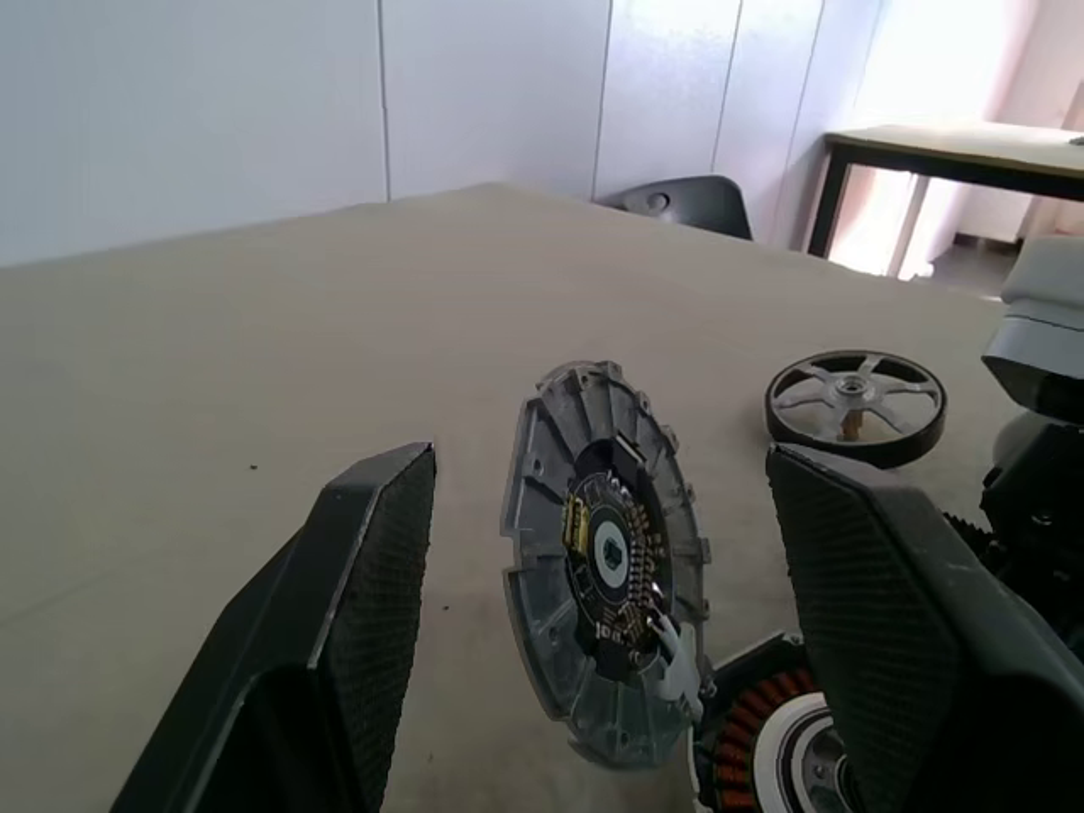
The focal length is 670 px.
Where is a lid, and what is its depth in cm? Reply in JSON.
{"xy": [600, 525], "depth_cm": 15.2}
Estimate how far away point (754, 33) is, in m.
1.223
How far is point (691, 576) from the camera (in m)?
0.179
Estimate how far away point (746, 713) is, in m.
0.168
